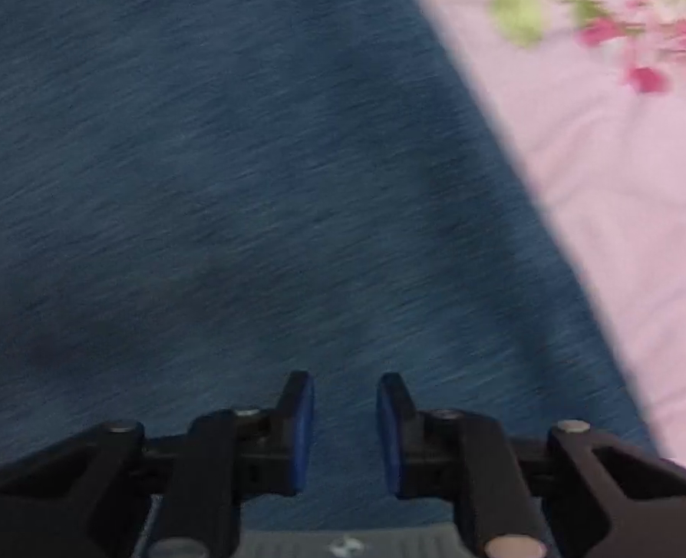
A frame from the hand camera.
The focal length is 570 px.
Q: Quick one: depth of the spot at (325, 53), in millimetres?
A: 186 mm
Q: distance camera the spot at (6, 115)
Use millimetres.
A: 181 mm
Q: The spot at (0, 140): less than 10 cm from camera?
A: no
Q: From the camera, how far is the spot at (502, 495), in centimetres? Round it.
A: 7 cm
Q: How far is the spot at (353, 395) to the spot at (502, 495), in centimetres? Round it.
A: 10 cm
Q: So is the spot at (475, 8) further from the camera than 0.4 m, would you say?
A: no
